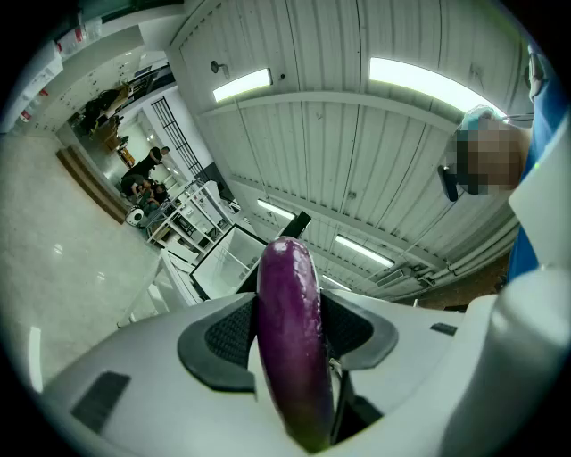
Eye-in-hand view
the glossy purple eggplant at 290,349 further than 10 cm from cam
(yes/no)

no

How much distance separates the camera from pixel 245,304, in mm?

77 mm

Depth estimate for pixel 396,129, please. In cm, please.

101.2 cm

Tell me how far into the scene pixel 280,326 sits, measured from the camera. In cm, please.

7.0 cm

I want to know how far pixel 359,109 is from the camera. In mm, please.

1084 mm

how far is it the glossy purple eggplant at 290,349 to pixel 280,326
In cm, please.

1.5 cm

